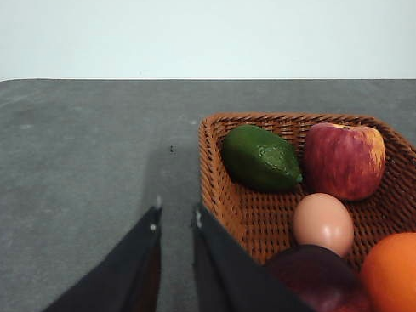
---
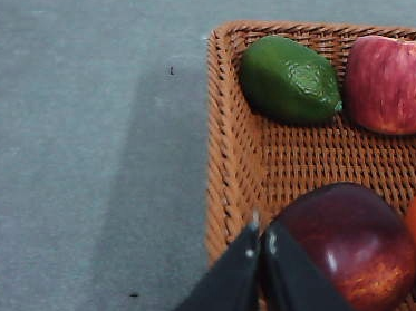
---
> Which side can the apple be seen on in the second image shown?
right
